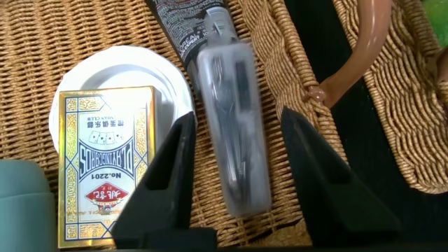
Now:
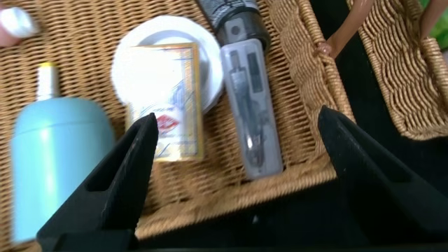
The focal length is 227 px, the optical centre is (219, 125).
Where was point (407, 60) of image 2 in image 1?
[419, 102]
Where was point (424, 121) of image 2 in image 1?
[440, 177]
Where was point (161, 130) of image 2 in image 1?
[104, 204]
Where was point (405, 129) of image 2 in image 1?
[415, 181]
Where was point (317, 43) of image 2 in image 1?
[308, 87]
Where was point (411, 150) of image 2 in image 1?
[423, 205]
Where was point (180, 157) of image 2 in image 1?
hidden
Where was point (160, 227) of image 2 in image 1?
out of view
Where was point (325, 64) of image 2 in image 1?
[319, 115]
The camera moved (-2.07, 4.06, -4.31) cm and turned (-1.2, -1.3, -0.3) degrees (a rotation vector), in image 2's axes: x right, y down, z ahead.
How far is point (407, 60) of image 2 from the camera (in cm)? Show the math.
Match in image 1: (419, 102)
Lens distortion: small
Corrected for the turn = (419, 102) rotated by (1.2, 1.3, 0.3) degrees = (429, 98)
Parallax in y = 98 − 60 = 38 px
Pixels from centre = 98 − 125 = -27 px
Depth = (focal length × move down − pixels from centre × move ahead) ÷ parallax = (227 × 4.06 − (-27) × (-4.31)) ÷ 38 = (921.62 − 116.37) ÷ 38 = 805.25 ÷ 38 = 21.2 cm
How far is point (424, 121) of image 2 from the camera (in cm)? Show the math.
Match in image 1: (440, 177)
Lens distortion: small
Corrected for the turn = (440, 177) rotated by (1.2, 1.3, 0.3) degrees = (449, 174)
Parallax in y = 174 − 121 = 53 px
Pixels from centre = 174 − 125 = 49 px
Depth = (focal length × move down − pixels from centre × move ahead) ÷ parallax = (227 × 4.06 − 49 × (-4.31)) ÷ 53 = (921.62 − (-211.19)) ÷ 53 = 1132.81 ÷ 53 = 21.4 cm
